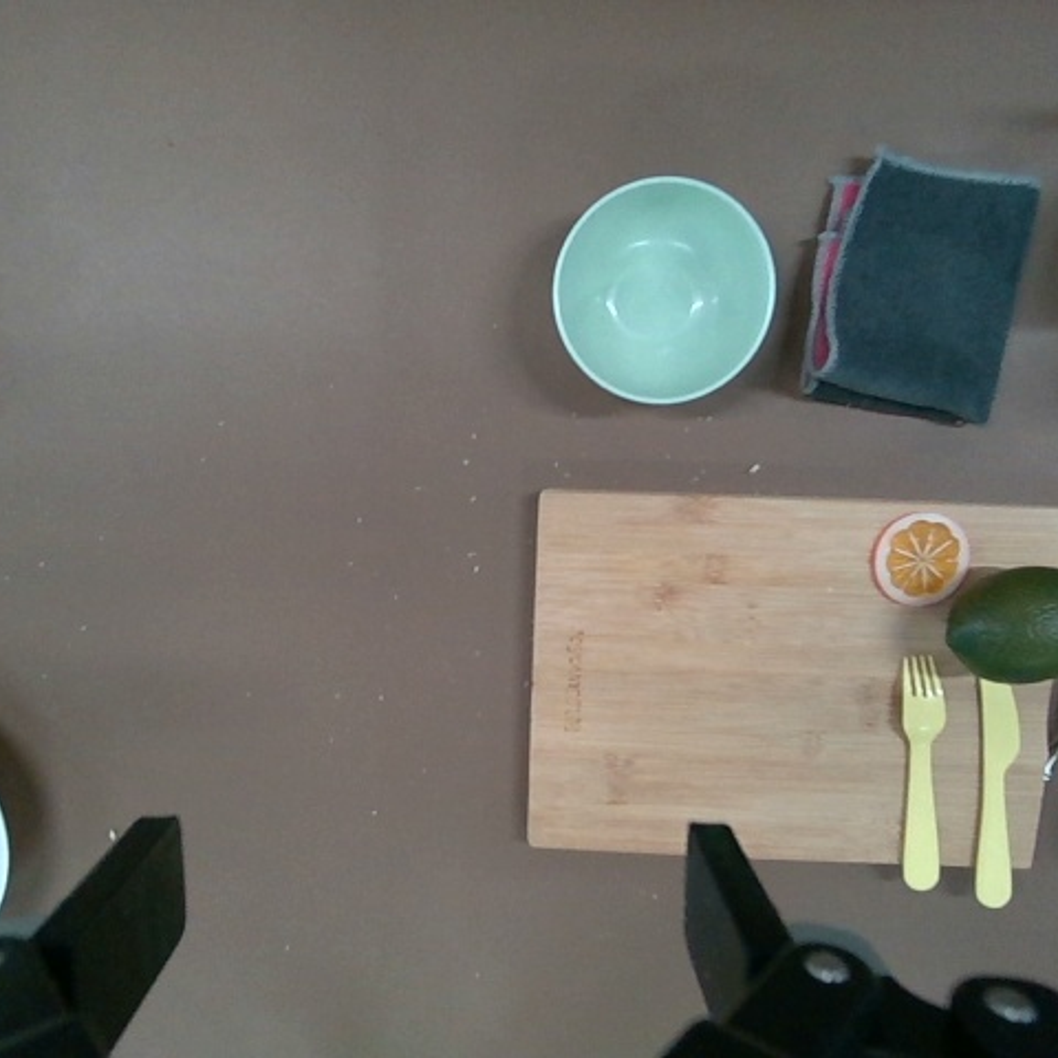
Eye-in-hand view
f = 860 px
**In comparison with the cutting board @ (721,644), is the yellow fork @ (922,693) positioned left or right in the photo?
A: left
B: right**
B

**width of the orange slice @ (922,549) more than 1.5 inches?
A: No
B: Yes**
B

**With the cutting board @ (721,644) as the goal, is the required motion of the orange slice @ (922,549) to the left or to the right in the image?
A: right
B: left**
B

